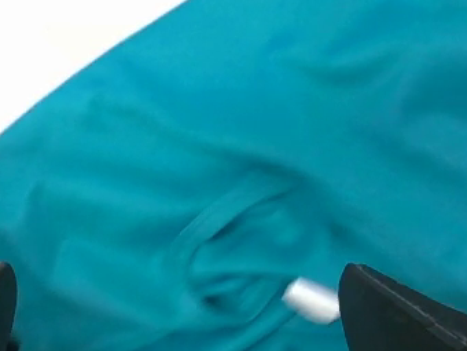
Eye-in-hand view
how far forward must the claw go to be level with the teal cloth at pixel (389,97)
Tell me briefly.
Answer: I'd say 13.0 cm.
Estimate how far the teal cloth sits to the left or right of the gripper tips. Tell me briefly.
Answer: It's 10.9 cm to the right.
